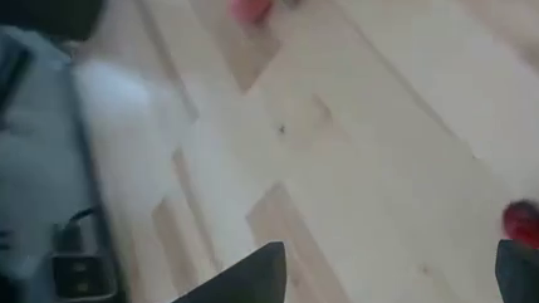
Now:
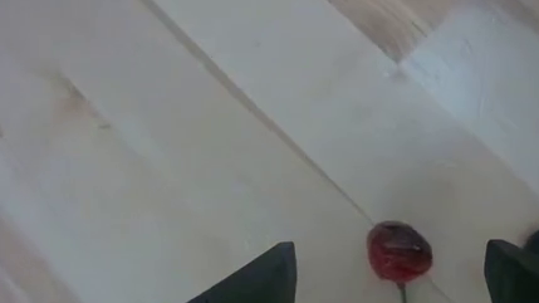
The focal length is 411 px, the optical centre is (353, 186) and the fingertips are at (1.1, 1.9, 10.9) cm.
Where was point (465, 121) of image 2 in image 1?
out of view
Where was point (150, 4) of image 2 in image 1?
[376, 51]
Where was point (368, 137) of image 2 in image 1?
[521, 137]
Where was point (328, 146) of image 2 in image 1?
[493, 143]
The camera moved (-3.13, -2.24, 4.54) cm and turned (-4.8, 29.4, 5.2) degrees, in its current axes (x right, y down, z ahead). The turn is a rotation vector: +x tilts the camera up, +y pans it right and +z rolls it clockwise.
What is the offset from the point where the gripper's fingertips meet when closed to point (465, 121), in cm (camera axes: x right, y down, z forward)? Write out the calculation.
In image 1: out of view, so can't triangulate
Depth ≈ 13.6 cm
Right of the camera = (x - centre x) · depth / focal length = (465 - 353) · 13.6 / 411 = 3.7 cm
Down from the camera = (y - centre y) · depth / focal length = (121 - 186) · 13.6 / 411 = -2.2 cm
Offset = (right, down, depth) - fingertips = (3.7, -2.2, 13.6) - (1.1, 1.9, 10.9) = (2.6, -4.1, 2.7) cm
Is that point where the fingertips would close? no
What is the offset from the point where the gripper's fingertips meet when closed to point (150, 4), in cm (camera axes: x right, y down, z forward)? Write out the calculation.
In image 1: (376, 51)
Lens distortion: small, but the parallax is too slight for a reliable depth
Depth ≈ 15.1 cm
Right of the camera ≈ -7.6 cm
Down from the camera ≈ -6.8 cm
Offset = (right, down, depth) - fingertips = (-7.6, -6.8, 15.1) - (1.1, 1.9, 10.9) = (-8.7, -8.7, 4.2) cm
Is that point where the fingertips would close? no
